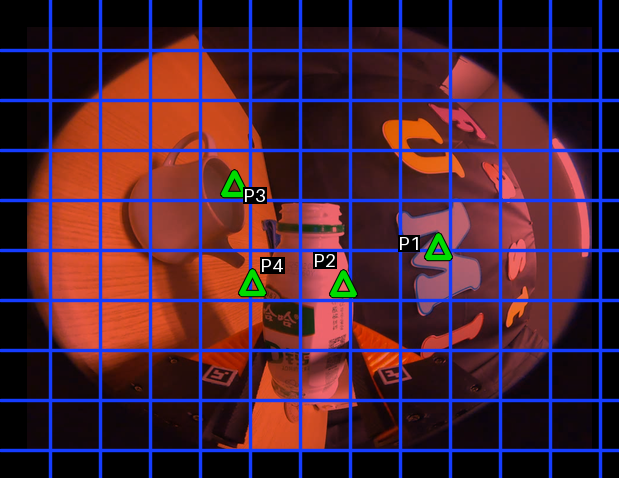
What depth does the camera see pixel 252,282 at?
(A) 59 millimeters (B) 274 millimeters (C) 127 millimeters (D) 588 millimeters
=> (B)
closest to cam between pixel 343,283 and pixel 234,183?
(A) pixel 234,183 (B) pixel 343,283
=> (B)
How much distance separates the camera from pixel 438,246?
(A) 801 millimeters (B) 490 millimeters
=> (B)
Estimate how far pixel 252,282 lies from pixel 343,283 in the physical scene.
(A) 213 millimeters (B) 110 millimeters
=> (A)
